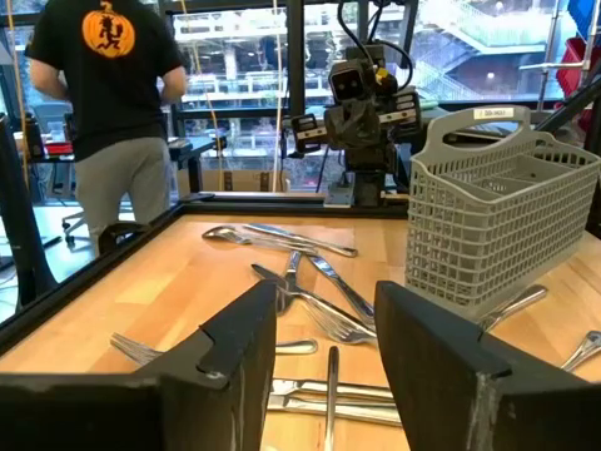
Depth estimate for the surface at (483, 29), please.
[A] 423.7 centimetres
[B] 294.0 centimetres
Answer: B
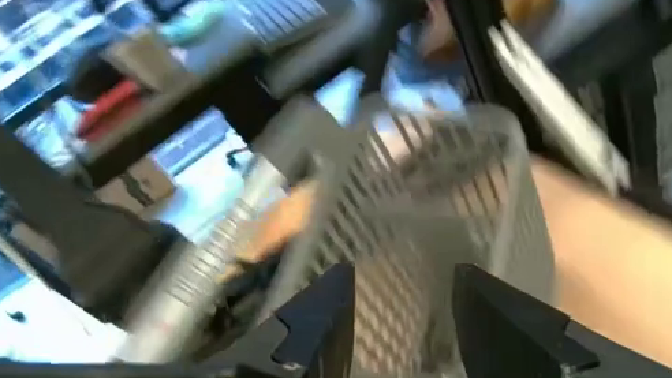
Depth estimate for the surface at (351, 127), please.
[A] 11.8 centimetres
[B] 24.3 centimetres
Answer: B
